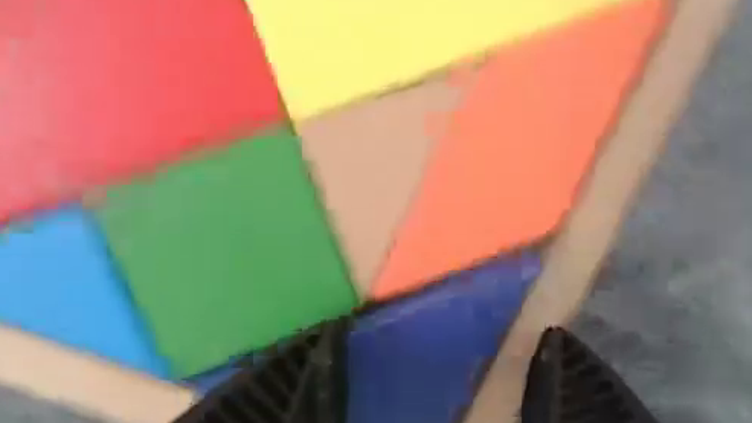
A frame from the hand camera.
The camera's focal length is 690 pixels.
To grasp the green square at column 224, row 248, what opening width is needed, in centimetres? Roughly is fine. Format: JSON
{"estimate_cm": 4}
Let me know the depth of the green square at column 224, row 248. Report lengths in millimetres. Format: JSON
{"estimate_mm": 121}
